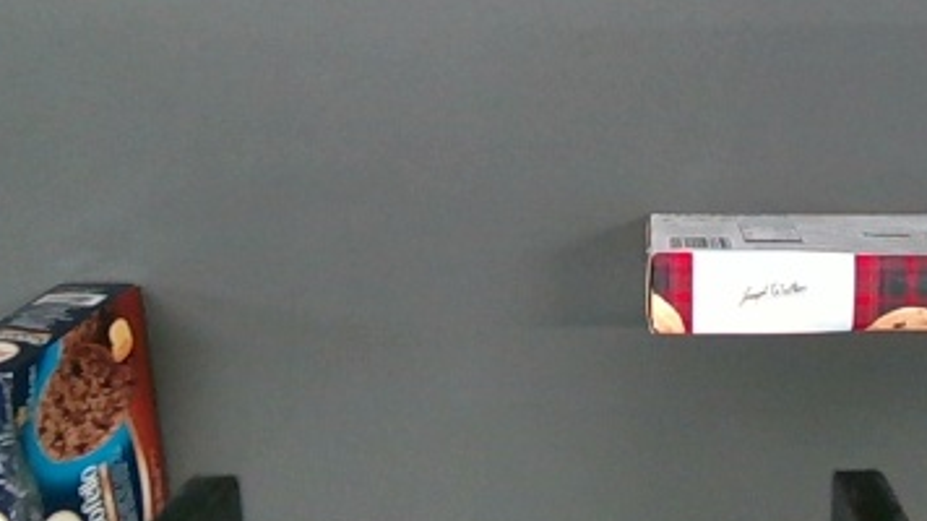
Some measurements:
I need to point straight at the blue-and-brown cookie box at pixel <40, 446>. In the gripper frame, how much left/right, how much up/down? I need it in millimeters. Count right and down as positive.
(-238, 126)
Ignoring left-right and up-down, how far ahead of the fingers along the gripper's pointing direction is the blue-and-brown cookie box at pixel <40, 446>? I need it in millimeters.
270
